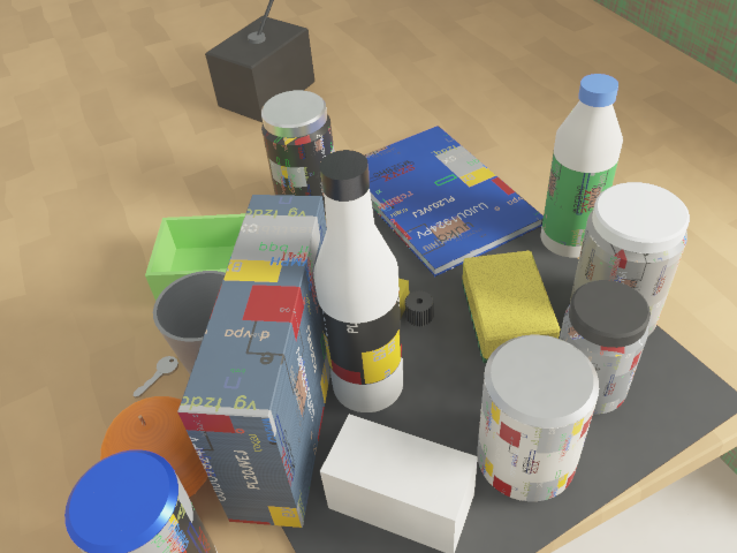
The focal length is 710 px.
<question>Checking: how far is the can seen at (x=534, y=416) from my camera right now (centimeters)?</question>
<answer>The distance from the camera to the can seen at (x=534, y=416) is 44.2 centimeters.</answer>
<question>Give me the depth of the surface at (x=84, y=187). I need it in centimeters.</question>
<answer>From the viewpoint of this photo, the surface at (x=84, y=187) is 81.8 centimeters away.</answer>
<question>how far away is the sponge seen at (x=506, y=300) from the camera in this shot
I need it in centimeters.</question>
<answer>The camera depth at the sponge seen at (x=506, y=300) is 60.9 centimeters.</answer>
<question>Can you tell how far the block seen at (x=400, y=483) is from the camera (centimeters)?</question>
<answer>The range from the camera to the block seen at (x=400, y=483) is 47.6 centimeters.</answer>
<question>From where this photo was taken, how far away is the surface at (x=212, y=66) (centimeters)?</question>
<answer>The distance from the camera to the surface at (x=212, y=66) is 86.7 centimeters.</answer>
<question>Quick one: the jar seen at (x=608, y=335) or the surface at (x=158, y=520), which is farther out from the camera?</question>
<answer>Measured from the camera, the farther of the surface at (x=158, y=520) and the jar seen at (x=608, y=335) is the jar seen at (x=608, y=335).</answer>
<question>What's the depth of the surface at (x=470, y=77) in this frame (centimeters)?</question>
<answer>Seen from the camera, the surface at (x=470, y=77) lies at a depth of 92.7 centimeters.</answer>
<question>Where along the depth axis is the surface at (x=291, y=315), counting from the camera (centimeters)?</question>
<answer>From the viewpoint of this photo, the surface at (x=291, y=315) is 46.1 centimeters away.</answer>
